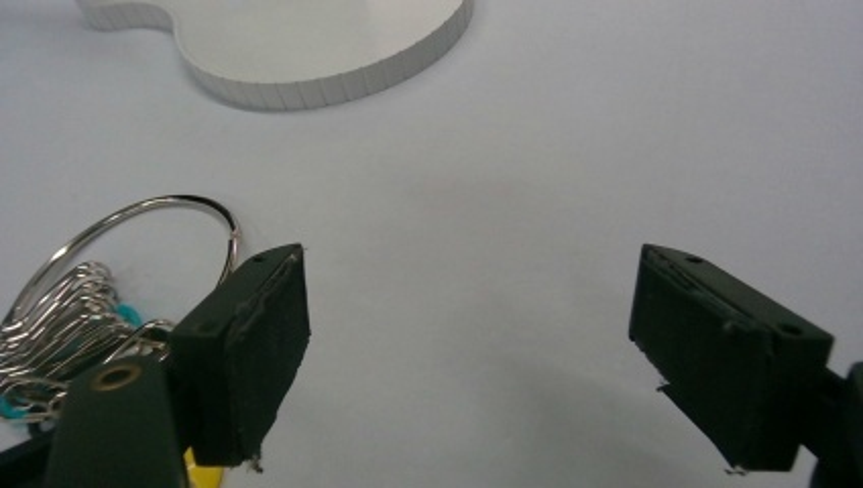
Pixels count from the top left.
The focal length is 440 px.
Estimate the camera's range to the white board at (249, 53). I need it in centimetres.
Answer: About 22.6cm.
